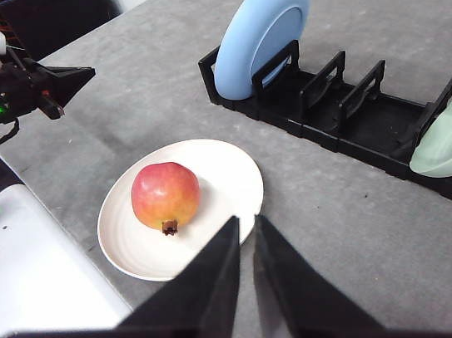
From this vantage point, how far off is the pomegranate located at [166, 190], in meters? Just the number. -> 0.412
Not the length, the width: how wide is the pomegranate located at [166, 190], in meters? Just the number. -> 0.078
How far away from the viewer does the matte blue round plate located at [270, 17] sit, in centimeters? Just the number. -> 46.0
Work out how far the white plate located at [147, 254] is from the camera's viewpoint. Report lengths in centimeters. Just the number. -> 42.4
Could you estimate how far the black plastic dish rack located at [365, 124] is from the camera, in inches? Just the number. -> 19.8
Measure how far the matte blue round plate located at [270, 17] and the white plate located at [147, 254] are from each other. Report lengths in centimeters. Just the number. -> 31.4
